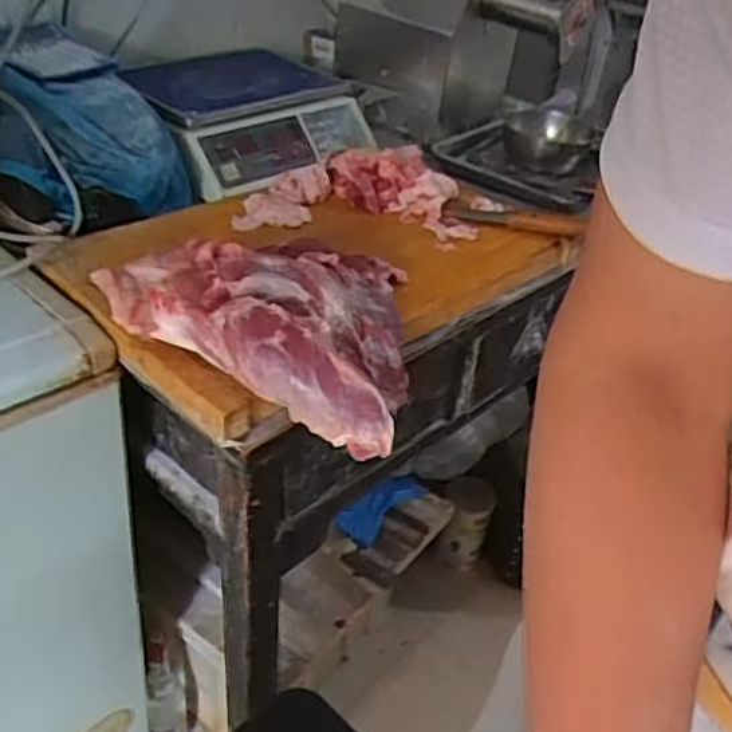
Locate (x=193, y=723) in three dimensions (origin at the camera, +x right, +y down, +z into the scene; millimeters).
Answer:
(-303, 629, 1362)

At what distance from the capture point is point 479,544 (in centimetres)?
174.0

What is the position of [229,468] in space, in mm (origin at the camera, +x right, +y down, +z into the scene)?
(-136, 103, 776)

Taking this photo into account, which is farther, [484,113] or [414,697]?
[484,113]

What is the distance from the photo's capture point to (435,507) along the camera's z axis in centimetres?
151.1

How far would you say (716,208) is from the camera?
0.26m

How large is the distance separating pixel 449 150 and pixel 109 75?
618 millimetres

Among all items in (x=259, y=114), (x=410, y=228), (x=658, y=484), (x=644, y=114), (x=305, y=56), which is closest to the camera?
(x=644, y=114)

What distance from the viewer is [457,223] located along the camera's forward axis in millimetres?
1077

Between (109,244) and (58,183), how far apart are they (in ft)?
0.33

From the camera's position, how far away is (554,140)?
1456mm

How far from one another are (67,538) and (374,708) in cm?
75.1

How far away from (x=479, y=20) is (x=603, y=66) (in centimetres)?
112.7

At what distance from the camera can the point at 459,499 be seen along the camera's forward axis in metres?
1.66

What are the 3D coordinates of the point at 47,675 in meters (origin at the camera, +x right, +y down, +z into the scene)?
(-0.396, 0.385, 0.964)

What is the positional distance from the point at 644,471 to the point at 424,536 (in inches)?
44.16

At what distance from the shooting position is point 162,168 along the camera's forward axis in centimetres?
101.1

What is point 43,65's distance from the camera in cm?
97.5

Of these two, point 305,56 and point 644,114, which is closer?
point 644,114

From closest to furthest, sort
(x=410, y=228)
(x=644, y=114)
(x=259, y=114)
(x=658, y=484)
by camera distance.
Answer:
(x=644, y=114) → (x=658, y=484) → (x=410, y=228) → (x=259, y=114)

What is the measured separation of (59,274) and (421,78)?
39.30 inches

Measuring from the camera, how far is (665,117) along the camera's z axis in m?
0.27

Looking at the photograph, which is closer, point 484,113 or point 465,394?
point 465,394
